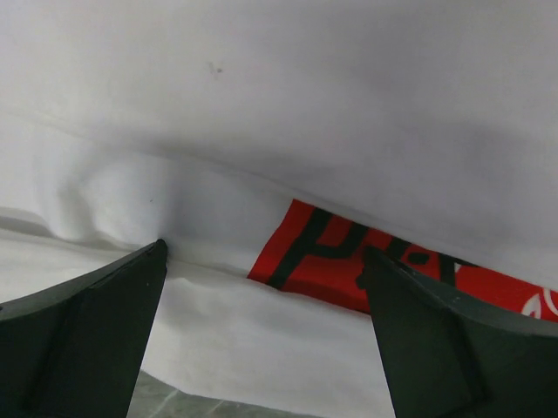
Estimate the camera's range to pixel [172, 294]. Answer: Estimated at 16.7 cm.
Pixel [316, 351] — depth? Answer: 19.0 cm, roughly.
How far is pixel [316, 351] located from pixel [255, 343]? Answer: Close to 3.4 cm.
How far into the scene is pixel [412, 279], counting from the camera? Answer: That's 10.1 cm.
